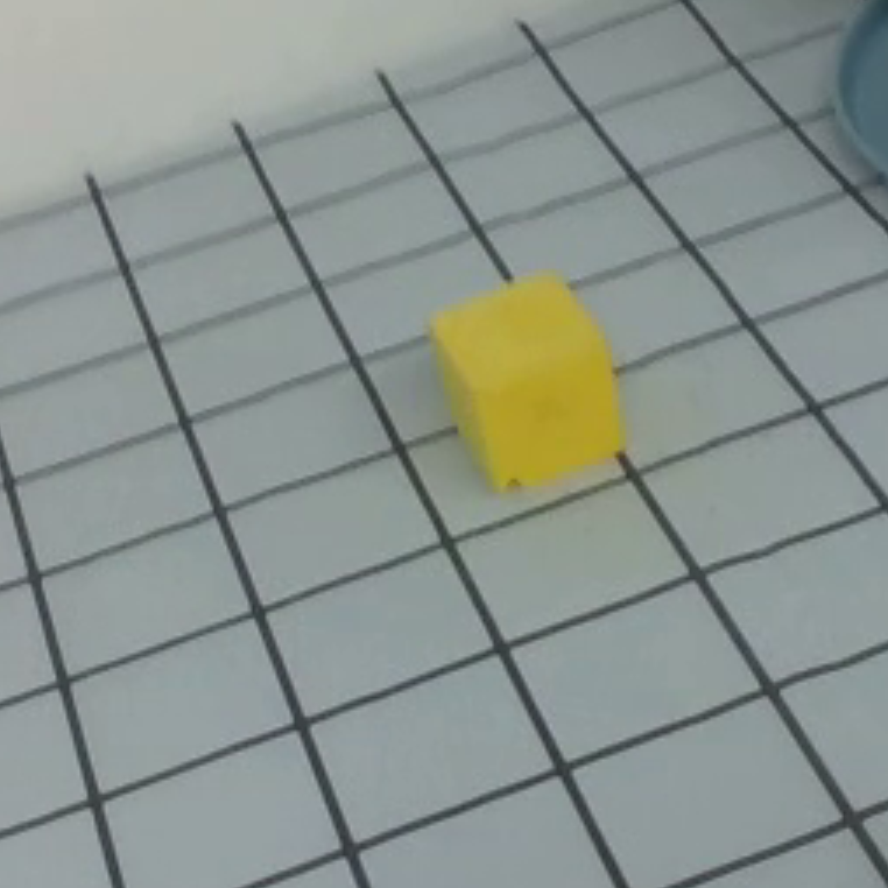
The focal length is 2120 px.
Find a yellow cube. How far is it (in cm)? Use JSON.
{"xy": [526, 368], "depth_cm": 49.2}
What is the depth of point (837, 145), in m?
0.598
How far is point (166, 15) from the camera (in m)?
0.633
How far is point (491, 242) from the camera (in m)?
0.592
